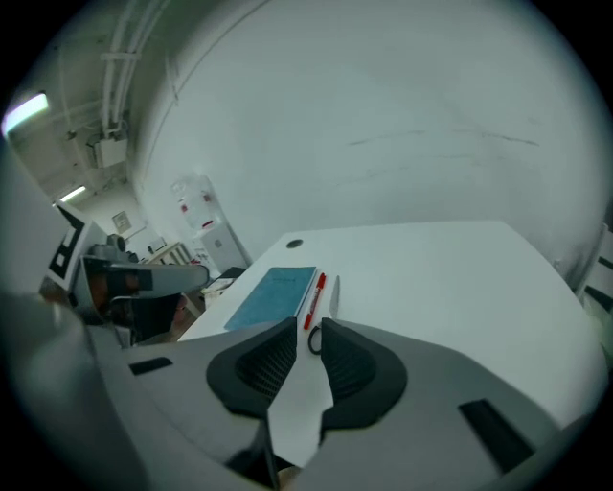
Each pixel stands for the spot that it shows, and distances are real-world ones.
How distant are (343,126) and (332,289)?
66.1 centimetres

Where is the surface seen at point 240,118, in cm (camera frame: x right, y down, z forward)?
(-40.0, -75.8, 65.2)

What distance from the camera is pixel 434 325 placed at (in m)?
0.163

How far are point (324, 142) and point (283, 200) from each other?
15.62 inches

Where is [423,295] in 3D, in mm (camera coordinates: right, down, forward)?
(208, 90, 213)

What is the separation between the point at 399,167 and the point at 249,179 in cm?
85.6

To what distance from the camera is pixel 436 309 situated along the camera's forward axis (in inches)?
7.19

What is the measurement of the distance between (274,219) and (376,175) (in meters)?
0.664

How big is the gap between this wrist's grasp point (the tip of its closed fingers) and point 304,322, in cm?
16.3

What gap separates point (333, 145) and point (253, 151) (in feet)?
1.589

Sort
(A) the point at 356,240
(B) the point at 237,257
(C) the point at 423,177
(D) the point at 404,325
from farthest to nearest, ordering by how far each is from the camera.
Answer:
(B) the point at 237,257
(C) the point at 423,177
(A) the point at 356,240
(D) the point at 404,325

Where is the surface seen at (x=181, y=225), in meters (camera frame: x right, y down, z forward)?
(-1.850, -0.293, 1.716)

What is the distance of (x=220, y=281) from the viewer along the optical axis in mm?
878

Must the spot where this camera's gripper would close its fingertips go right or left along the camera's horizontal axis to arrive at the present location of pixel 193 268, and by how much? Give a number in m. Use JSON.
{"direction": "left", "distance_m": 0.113}

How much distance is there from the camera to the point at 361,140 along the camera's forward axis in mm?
525

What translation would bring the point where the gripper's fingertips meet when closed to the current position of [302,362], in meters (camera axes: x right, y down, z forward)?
(-0.002, 0.121, 0.075)

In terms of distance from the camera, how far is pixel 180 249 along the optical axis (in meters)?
2.021

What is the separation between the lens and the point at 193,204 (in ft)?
3.193

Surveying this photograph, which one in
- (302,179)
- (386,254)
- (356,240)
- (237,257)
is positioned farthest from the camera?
(237,257)

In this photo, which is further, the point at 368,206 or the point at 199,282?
the point at 368,206

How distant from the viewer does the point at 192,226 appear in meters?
1.016

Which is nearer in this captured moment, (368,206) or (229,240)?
(368,206)

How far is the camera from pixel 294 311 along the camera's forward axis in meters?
0.261

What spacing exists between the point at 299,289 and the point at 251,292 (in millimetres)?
133

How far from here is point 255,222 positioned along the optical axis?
1.045m

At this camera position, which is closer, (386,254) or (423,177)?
(386,254)

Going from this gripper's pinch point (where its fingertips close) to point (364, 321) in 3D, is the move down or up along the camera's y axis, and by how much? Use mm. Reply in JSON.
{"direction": "down", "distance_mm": 72}
